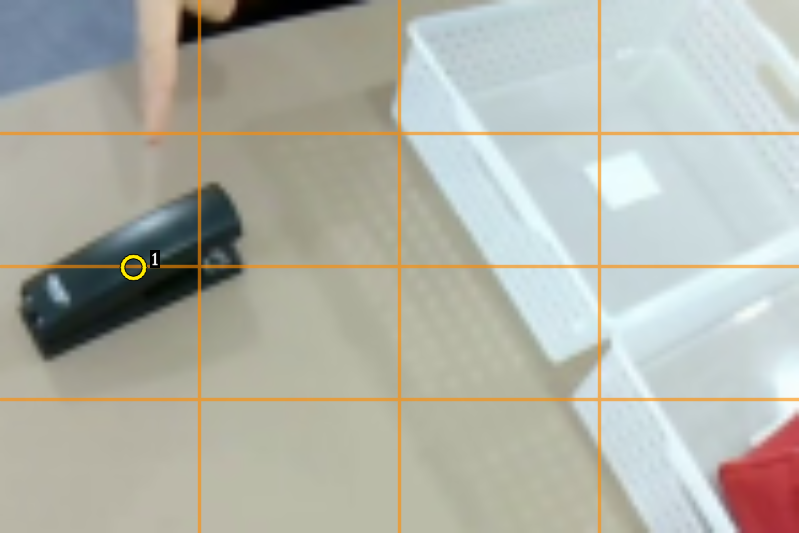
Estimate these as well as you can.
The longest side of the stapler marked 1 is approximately 118 millimeters.
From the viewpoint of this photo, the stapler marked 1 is 460 millimeters away.
